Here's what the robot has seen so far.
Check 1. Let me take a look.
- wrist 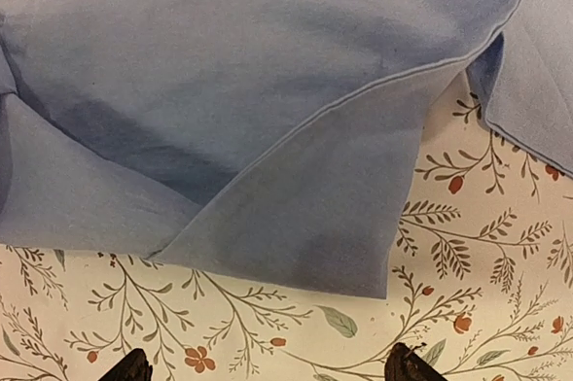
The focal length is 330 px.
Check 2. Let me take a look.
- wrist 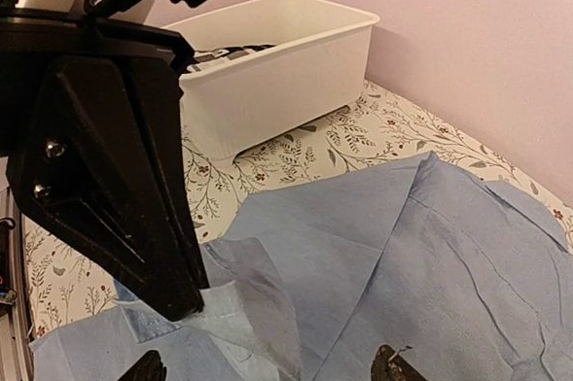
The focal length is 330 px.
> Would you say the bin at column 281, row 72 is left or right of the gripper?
Right
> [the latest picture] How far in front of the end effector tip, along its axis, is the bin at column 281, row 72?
Around 0.377 metres
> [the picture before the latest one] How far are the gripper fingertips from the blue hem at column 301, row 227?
Around 0.066 metres
